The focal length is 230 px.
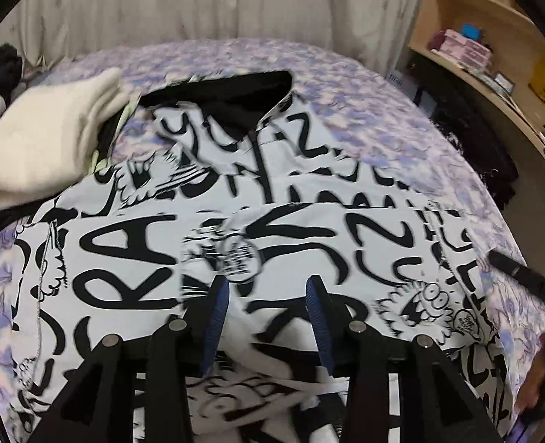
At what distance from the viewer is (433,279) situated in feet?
0.787

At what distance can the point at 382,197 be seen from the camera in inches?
12.41

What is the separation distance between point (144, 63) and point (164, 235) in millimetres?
656

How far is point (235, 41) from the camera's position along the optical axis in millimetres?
763

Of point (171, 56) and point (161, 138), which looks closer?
point (161, 138)

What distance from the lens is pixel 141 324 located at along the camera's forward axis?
0.159 metres

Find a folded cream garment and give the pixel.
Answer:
(47, 149)

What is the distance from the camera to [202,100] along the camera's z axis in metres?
0.333

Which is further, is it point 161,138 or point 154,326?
point 161,138

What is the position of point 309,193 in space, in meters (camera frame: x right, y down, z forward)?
(0.047, -0.036, 0.289)

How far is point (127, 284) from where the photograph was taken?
174 millimetres

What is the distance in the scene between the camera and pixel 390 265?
238mm

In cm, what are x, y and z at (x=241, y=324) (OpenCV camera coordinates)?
(-2.5, 8.3, 17.3)

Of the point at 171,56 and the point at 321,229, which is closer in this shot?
the point at 321,229

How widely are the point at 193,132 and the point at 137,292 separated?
0.730 ft

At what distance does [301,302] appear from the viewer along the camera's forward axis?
0.610 feet

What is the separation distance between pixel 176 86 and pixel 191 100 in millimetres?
38

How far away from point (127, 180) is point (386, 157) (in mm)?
438
